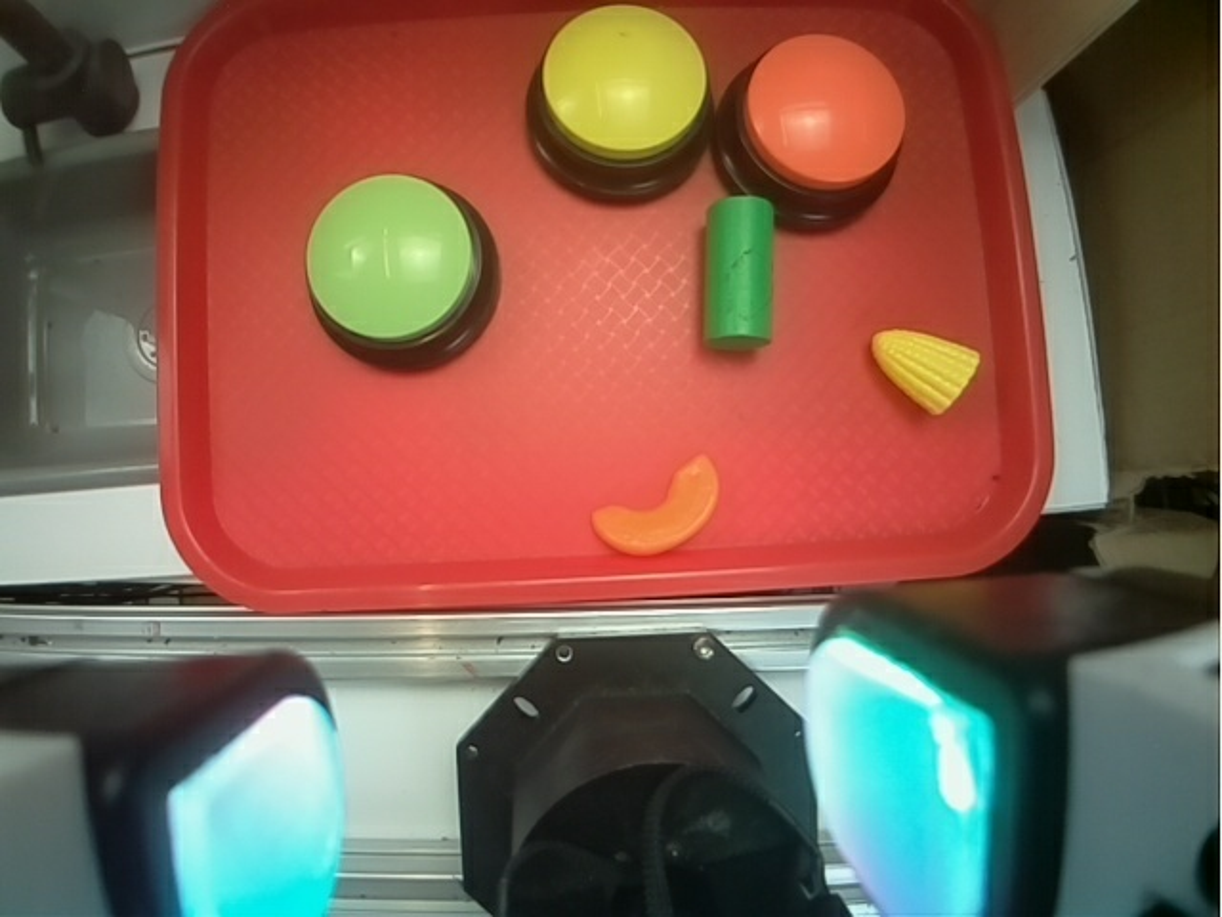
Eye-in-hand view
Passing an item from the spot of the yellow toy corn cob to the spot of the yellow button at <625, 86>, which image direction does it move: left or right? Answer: left
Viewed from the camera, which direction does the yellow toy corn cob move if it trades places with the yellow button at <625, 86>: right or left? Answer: left
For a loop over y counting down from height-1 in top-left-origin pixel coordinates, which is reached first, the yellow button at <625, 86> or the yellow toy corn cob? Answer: the yellow toy corn cob
